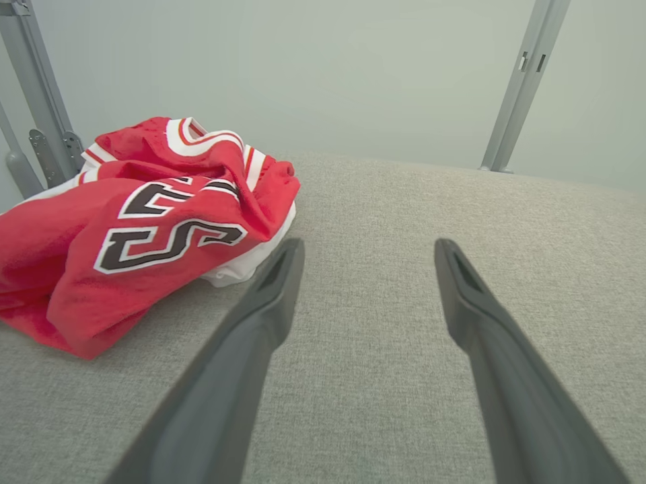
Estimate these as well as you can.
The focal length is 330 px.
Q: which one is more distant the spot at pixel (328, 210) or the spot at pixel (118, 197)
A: The spot at pixel (328, 210).
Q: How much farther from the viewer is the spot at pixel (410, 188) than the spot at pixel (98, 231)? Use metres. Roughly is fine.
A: 0.21 m.
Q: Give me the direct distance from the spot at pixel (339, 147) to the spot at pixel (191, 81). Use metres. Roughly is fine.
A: 0.34 m.
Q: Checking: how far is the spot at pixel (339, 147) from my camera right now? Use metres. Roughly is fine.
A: 0.77 m.
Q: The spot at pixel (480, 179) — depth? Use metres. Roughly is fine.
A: 0.42 m.
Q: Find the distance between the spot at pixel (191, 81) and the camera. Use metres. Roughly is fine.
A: 0.71 m.
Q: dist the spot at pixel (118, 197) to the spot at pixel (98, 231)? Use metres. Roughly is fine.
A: 0.02 m.
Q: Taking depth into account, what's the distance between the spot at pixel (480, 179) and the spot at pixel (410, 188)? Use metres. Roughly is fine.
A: 0.12 m.
